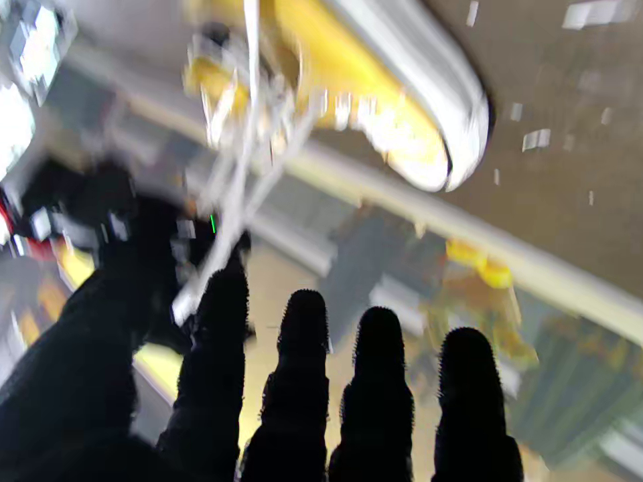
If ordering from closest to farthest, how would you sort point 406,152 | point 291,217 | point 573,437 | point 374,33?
1. point 374,33
2. point 406,152
3. point 573,437
4. point 291,217

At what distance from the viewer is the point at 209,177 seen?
730 millimetres

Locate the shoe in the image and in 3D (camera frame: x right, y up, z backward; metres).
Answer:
(405, 94), at (0.047, 0.083, -0.218)

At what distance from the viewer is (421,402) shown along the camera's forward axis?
0.526 metres

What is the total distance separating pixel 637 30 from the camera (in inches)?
6.01

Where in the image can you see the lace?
(234,201)

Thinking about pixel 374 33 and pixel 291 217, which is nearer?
pixel 374 33

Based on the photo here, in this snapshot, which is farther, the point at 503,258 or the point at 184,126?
the point at 184,126

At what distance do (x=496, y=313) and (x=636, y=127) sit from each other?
35.4cm

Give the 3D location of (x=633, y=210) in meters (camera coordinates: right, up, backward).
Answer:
(0.217, 0.021, -0.278)

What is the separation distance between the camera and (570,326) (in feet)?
1.588

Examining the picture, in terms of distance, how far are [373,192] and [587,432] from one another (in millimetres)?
415

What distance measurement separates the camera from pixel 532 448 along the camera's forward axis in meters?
0.473

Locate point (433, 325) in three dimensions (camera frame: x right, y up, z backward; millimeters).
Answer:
(158, -121, -535)

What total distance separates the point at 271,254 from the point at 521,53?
500 mm

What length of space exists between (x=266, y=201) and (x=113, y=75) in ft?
2.020

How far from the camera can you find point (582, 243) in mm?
386

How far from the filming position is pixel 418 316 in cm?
54.3

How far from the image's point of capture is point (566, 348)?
0.482m
